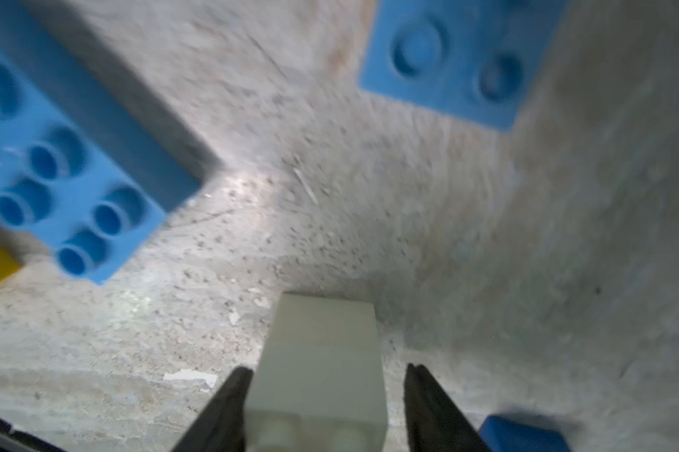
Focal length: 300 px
<question>Do we move right or left to line up with the square blue brick located at column 9, row 119?</question>
<answer>left</answer>
<question>Vertical misalignment, gripper frame, to the square blue brick located at column 9, row 119: how much and which way?</question>
<answer>7.6 centimeters up</answer>
<question>I'd like the distance from the camera to the square blue brick located at column 9, row 119.</question>
<answer>6.4 centimeters</answer>
